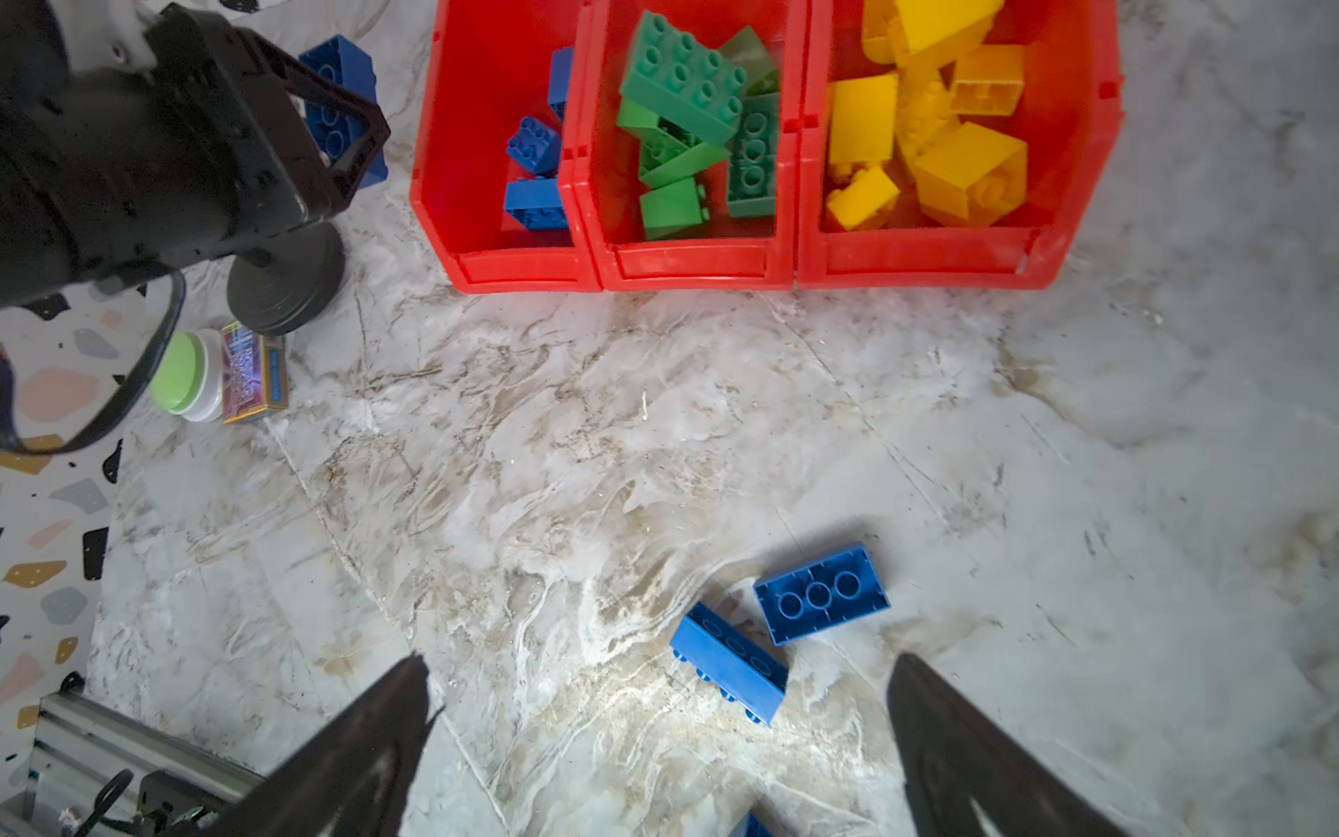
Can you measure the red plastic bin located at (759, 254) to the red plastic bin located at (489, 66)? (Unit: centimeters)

25.6

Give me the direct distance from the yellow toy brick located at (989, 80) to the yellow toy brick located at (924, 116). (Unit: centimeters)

3.1

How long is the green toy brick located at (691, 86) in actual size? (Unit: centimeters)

6.4

